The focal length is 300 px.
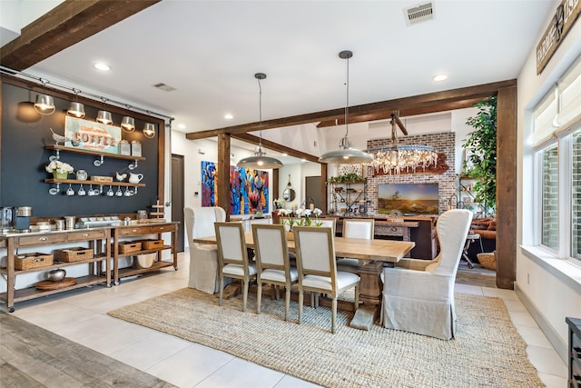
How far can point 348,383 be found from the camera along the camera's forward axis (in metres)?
1.95

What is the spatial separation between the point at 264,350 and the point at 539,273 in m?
2.71

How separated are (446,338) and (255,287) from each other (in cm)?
232

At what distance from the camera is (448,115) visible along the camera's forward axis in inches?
341

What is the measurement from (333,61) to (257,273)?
8.28 feet

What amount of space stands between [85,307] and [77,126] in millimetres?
2460

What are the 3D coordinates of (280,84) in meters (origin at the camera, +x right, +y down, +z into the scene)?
(-0.14, -1.51, 4.19)

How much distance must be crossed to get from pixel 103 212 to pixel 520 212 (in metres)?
5.69

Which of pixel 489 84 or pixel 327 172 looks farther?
pixel 327 172

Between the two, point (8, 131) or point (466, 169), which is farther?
point (466, 169)

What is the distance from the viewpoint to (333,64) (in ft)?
11.6

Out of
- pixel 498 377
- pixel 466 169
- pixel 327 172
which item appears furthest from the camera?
pixel 327 172

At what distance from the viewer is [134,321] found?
295 cm

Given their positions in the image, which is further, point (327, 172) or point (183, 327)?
point (327, 172)

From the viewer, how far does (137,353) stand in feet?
7.80

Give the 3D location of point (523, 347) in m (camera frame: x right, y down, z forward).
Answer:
(1.86, 1.23, 2.42)

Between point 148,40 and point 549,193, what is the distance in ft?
14.6

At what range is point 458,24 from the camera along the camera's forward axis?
2748 millimetres

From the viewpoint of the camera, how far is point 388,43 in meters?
3.07

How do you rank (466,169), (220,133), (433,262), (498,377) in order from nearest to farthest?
(498,377) < (433,262) < (220,133) < (466,169)

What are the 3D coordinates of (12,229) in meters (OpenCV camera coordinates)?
(-3.15, 0.40, 3.42)

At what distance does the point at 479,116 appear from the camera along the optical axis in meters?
4.38

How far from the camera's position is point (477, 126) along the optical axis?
4375 millimetres
